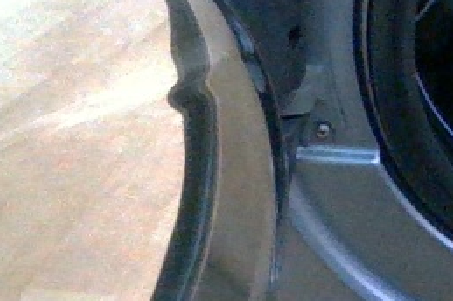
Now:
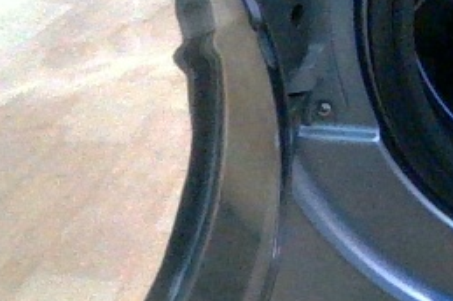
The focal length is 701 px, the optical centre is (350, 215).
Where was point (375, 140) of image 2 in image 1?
[374, 162]
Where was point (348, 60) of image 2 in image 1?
[347, 80]
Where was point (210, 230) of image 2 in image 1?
[203, 261]
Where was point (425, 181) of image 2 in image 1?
[426, 203]
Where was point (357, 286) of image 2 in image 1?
out of view
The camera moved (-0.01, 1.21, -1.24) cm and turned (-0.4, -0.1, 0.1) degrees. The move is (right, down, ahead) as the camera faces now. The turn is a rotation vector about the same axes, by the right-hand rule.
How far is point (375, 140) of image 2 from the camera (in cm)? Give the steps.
In image 1: (374, 162)
Lens distortion: small
Corrected for the turn = (374, 162) rotated by (0.4, 0.1, -0.1) degrees = (375, 157)
Shift in y = 157 - 140 = 17 px
Pixels from centre = 157 - 215 = -58 px
Depth = (focal length · move down - pixels from centre · move ahead) / shift = (701 · 1.21 - (-58) · (-1.24)) / 17 = (848.21 - 71.92) / 17 = 776.29 / 17 = 45.7 cm
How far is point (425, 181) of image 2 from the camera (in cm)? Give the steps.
In image 1: (426, 203)
Lens distortion: small
Corrected for the turn = (426, 203) rotated by (0.4, 0.1, -0.1) degrees = (427, 198)
Shift in y = 198 - 181 = 17 px
Pixels from centre = 198 - 215 = -17 px
Depth = (focal length · move down - pixels from centre · move ahead) / shift = (701 · 1.21 - (-17) · (-1.24)) / 17 = (848.21 - 21.08) / 17 = 827.13 / 17 = 48.7 cm
